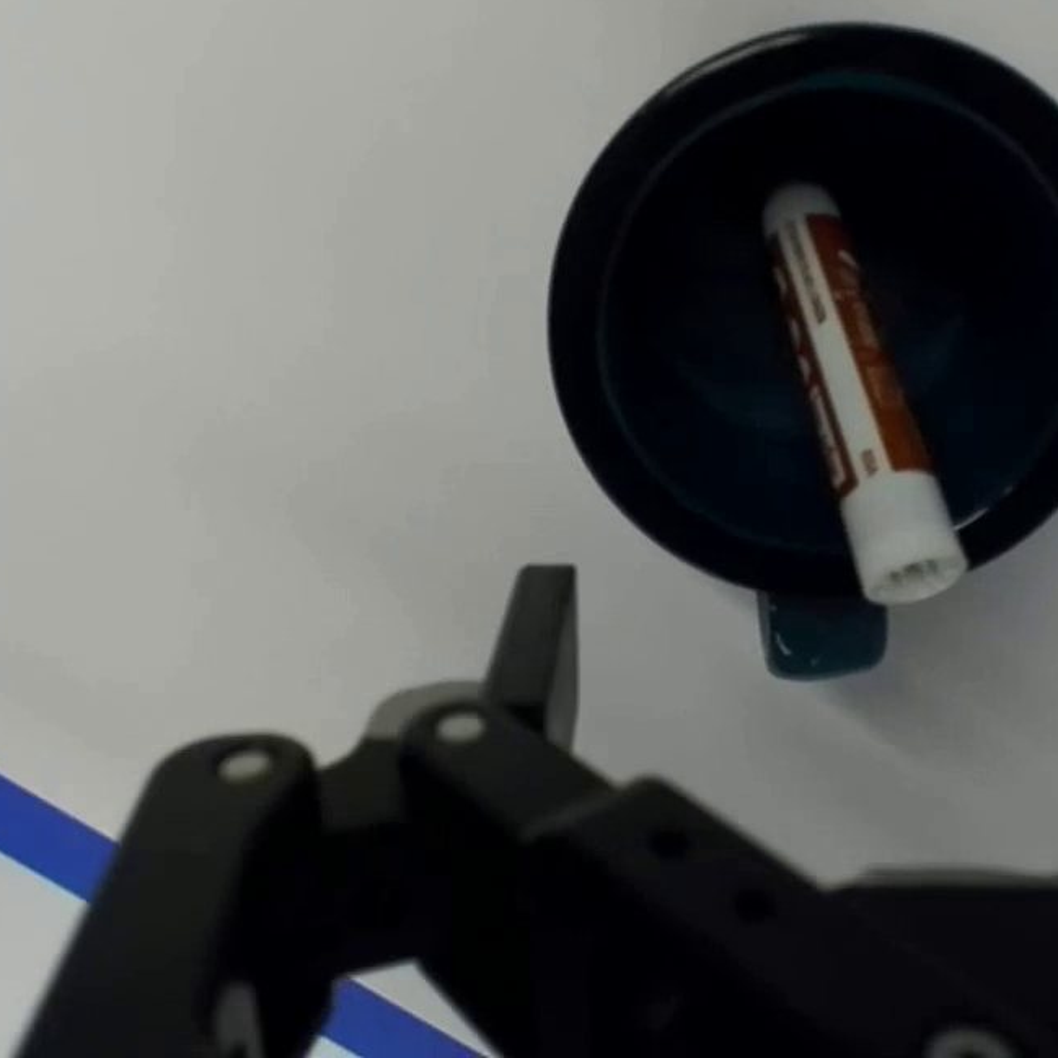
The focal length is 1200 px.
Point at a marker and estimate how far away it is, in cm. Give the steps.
Location: (853, 357)
Edges: (814, 407), (897, 379)
Apparent size = sqrt((897 - 814)^2 + (407 - 379)^2) = 88 px
Physical size: about 1.6 cm
Distance from the camera = focal length * physical size / apparent size = 1200 * 1.6 / 88 = 21.8 cm
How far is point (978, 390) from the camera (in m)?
0.243
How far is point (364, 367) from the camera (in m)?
0.303
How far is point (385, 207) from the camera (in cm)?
29.2
